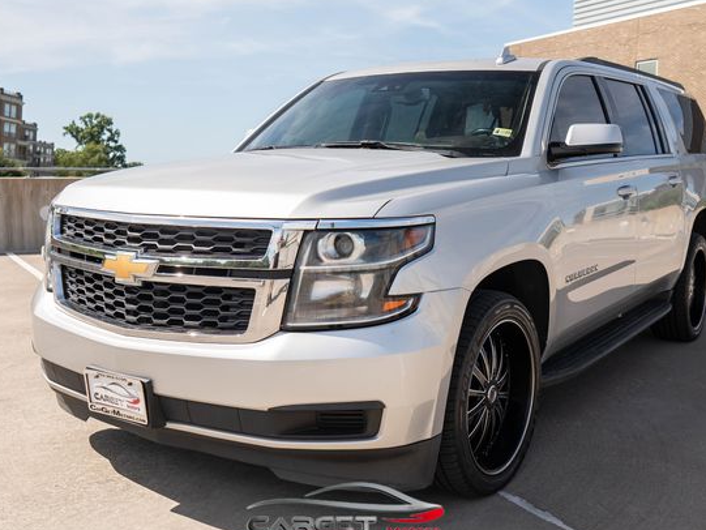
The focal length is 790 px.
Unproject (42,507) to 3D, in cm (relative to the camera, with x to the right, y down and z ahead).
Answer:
(-119, 93, 305)

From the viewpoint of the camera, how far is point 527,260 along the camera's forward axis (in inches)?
136

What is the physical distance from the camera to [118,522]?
2.92m

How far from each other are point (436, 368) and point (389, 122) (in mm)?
1842

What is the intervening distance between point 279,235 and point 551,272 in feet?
4.86

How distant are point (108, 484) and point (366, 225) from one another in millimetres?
1596

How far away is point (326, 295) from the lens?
260 centimetres

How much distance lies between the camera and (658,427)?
4091 mm

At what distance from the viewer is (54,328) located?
3.13 meters

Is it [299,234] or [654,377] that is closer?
[299,234]

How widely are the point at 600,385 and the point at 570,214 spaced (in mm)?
1555

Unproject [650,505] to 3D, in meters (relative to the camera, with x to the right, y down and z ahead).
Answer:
(1.18, 0.95, 3.13)

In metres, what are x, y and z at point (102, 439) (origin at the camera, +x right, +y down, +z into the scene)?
(-1.18, 0.82, 3.75)

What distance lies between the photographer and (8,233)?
41.8 feet

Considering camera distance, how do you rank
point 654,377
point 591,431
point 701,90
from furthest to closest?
point 701,90
point 654,377
point 591,431

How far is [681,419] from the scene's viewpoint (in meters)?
4.23

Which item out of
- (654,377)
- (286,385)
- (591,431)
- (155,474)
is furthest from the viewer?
(654,377)

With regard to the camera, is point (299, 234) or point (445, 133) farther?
point (445, 133)

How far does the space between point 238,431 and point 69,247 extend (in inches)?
42.2

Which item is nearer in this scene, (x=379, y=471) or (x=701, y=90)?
(x=379, y=471)

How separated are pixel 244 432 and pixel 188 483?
0.74 meters

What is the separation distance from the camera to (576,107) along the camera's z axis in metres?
4.24

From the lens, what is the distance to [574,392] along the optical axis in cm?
470
